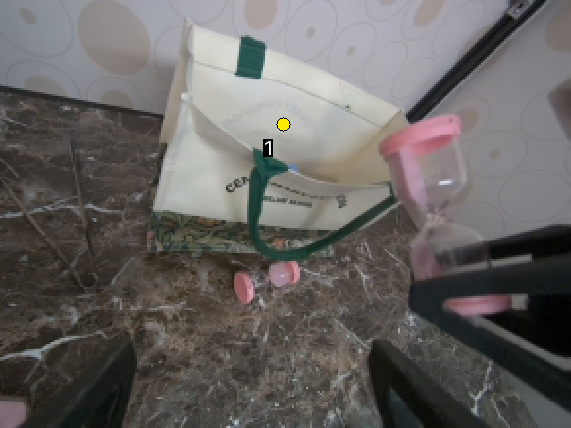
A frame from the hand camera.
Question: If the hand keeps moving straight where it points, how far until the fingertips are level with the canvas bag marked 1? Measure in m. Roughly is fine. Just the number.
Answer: 0.35

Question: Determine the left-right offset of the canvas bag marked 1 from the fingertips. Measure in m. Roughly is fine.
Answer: 0.05 right

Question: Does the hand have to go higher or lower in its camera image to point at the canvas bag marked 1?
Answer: up

